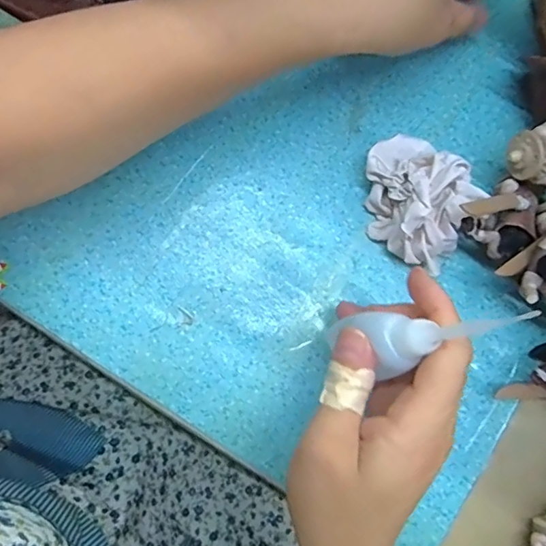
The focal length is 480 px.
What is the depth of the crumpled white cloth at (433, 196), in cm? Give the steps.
Edge pixels: (367, 154), (466, 216)
Actual span ~ 7.0 cm
Span in the image = sqrt((466 - 367)**2 + (216 - 154)**2) = 117 px
Distance from the camera = focal length * actual span / span in the image = 480 * 7.0 / 117 = 28.7 cm
